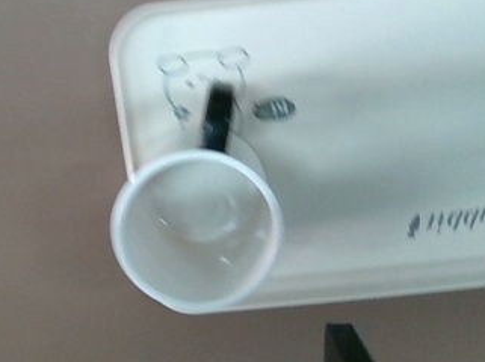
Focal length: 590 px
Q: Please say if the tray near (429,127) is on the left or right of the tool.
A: right
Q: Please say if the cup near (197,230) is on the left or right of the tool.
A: right
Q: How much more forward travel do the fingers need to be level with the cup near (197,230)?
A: about 24.8 centimeters
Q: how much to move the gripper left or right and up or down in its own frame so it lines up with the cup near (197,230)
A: right 1.4 centimeters, down 3.9 centimeters
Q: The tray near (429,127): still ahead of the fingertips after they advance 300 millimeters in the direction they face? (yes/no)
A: no
